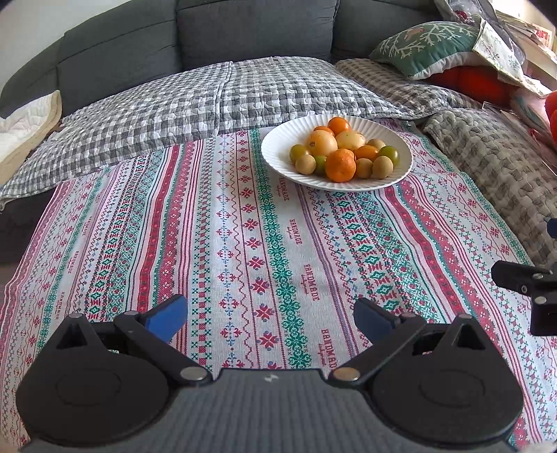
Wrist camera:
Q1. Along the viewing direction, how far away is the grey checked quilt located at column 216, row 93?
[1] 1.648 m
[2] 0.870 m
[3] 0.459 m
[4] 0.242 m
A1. [3] 0.459 m

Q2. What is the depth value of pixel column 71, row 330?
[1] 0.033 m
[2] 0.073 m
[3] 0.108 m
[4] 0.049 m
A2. [2] 0.073 m

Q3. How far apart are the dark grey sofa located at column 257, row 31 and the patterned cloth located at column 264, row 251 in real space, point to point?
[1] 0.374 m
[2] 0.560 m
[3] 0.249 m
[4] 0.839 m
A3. [4] 0.839 m

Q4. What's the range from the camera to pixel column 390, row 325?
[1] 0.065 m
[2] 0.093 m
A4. [2] 0.093 m

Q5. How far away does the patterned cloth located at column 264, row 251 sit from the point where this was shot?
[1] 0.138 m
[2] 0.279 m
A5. [2] 0.279 m

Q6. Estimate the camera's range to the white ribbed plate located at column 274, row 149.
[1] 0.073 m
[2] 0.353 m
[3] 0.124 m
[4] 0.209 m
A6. [2] 0.353 m

